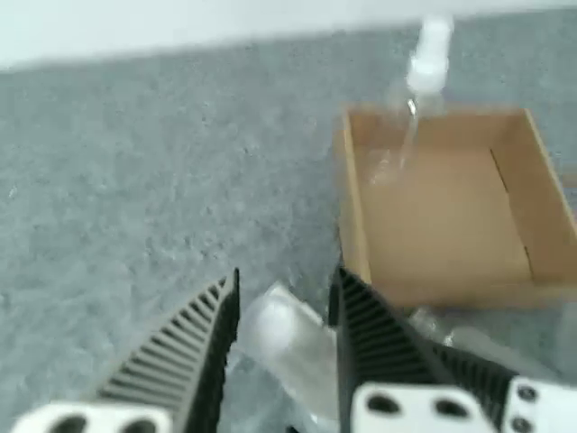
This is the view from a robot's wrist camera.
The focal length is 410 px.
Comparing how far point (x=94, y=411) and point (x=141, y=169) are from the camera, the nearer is point (x=94, y=411).
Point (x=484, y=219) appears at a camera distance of three hundred thirty-two millimetres.
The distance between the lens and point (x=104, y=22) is three hundred ninety-one millimetres.
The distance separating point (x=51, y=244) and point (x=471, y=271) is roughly three hundred nineteen millimetres.
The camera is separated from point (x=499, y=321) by two hundred ninety-one millimetres.
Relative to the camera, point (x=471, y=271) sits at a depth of three hundred nine millimetres.
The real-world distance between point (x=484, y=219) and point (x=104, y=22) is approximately three hundred ninety millimetres.
